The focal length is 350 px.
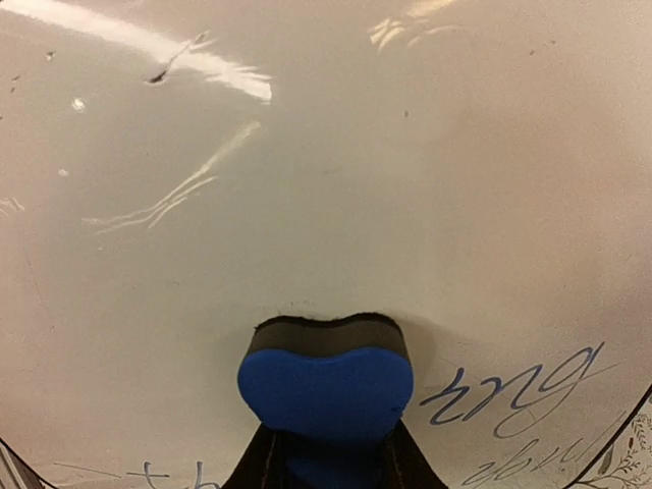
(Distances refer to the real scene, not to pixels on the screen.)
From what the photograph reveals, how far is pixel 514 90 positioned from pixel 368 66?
0.03m

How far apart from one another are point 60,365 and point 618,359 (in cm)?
21.5

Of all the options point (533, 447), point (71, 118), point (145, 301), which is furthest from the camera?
point (533, 447)

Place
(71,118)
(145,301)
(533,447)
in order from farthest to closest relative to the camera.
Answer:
(533,447), (145,301), (71,118)

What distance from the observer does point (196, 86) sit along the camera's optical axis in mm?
61

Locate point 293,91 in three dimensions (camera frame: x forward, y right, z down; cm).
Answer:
(6.2, -0.6, -2.9)

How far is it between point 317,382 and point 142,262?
0.05 meters

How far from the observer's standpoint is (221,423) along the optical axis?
10.6cm

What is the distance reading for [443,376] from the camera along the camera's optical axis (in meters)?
0.10

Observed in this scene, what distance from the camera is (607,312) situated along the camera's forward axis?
89 millimetres

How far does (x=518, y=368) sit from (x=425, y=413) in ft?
0.11

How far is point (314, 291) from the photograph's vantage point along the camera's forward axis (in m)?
0.08

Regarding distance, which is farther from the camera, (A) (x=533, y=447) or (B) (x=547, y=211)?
(A) (x=533, y=447)

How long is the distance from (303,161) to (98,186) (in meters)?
0.05

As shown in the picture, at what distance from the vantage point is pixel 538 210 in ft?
0.24

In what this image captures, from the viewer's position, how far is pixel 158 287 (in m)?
0.08

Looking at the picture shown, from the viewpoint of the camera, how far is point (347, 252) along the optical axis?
7.7 cm

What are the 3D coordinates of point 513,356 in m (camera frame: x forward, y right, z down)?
(0.094, 0.058, 0.035)

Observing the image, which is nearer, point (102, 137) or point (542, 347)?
point (102, 137)

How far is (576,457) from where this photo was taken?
138 mm

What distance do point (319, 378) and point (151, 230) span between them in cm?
5.0

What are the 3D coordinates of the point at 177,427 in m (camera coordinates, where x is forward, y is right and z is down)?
(0.108, -0.056, 0.068)

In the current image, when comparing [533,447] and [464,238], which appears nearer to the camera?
[464,238]
